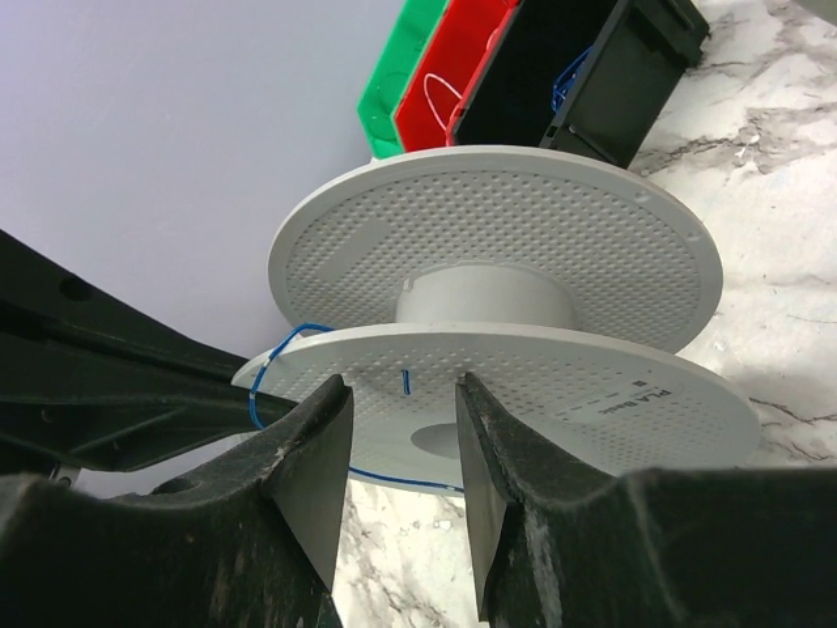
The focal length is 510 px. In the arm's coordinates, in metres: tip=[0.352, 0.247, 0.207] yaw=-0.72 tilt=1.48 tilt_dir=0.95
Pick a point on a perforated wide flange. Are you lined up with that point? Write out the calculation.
Perforated wide flange: at (573, 219)
Going straight down, the gripper lands at: (402, 384)
Offset right in the image: about 0.044 m
Offset up in the image: about 0.055 m
Image right, in the arm's axes = (cos(yaw), sin(yaw)) = (cos(-0.72), sin(-0.72)) = (0.752, -0.659)
Image up, in the arm's axes = (-sin(yaw), cos(yaw)) = (0.659, 0.752)
Move = offset right * image right + offset up * image up = 0.044 * (0.752, -0.659) + 0.055 * (0.659, 0.752) = (0.069, 0.012) m
Target = tip + move = (0.352, 0.247) + (0.069, 0.012) = (0.421, 0.259) m
Distance to move = sqrt(0.069^2 + 0.012^2) = 0.070 m
Lined up (within 0.02 m)? 0.070 >= 0.02, so no
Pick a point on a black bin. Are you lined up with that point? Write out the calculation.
Black bin: at (644, 39)
Going straight down, the gripper lands at: (402, 384)
Offset right in the image: about 0.065 m
Offset up in the image: about 0.244 m
Image right, in the arm's axes = (cos(yaw), sin(yaw)) = (cos(-0.72), sin(-0.72)) = (0.752, -0.659)
Image up, in the arm's axes = (-sin(yaw), cos(yaw)) = (0.659, 0.752)
Move = offset right * image right + offset up * image up = 0.065 * (0.752, -0.659) + 0.244 * (0.659, 0.752) = (0.210, 0.141) m
Target = tip + move = (0.352, 0.247) + (0.210, 0.141) = (0.562, 0.388) m
Distance to move = sqrt(0.210^2 + 0.141^2) = 0.253 m
Lined up (within 0.02 m)? 0.253 >= 0.02, so no
